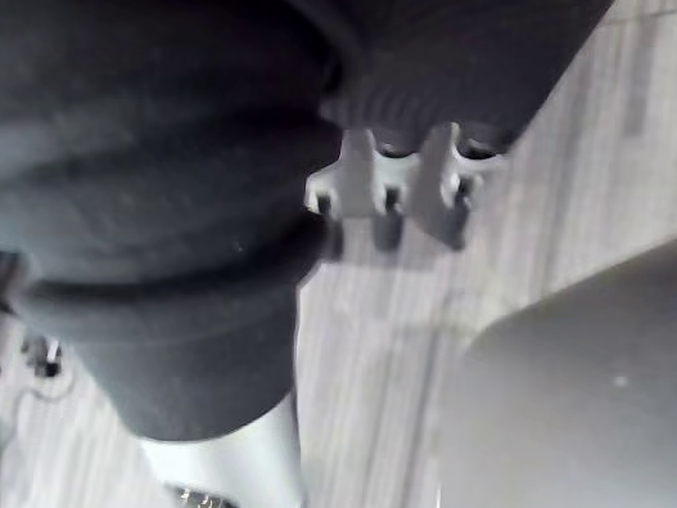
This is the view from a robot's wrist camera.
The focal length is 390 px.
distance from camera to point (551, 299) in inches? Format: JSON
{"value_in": 5.2}

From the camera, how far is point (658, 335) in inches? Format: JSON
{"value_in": 4.0}

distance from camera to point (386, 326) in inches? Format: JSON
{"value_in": 26.5}

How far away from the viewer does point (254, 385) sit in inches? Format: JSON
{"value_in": 2.9}

